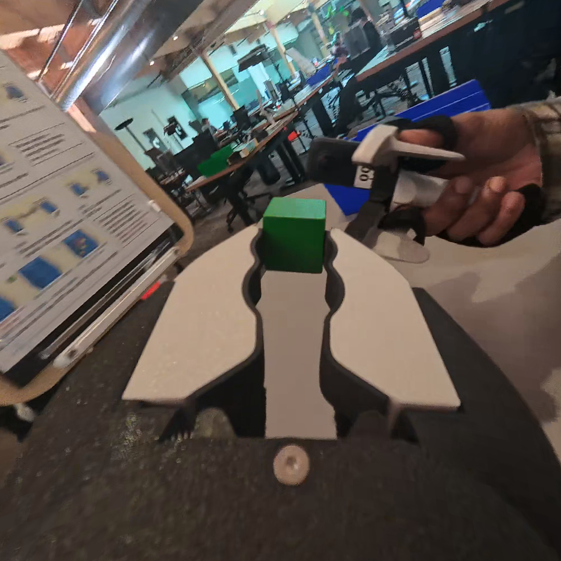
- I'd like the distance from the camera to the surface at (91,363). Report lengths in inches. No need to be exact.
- I'd estimate 3 inches.
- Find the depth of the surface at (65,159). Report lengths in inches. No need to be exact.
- Roughly 17 inches.
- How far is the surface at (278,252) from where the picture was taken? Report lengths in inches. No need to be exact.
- It's 5 inches away.
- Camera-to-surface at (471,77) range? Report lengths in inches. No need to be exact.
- About 64 inches from the camera.
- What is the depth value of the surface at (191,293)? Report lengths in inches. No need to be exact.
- The depth is 4 inches.
